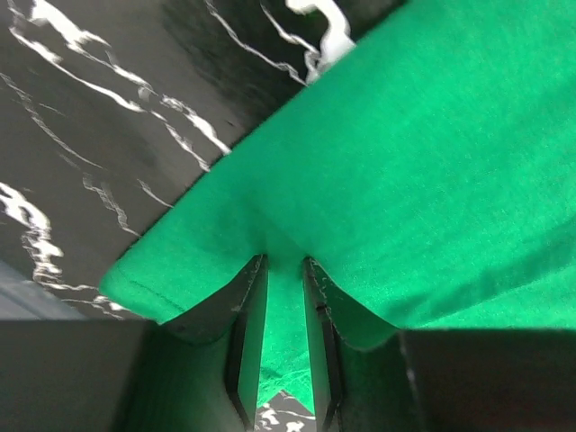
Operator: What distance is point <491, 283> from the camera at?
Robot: 14.3 centimeters
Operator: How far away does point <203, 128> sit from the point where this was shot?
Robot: 12.2 centimeters
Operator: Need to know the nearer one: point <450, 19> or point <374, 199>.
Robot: point <450, 19>
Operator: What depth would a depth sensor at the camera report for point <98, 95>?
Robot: 12.1 centimeters
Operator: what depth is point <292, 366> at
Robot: 20.0 centimeters
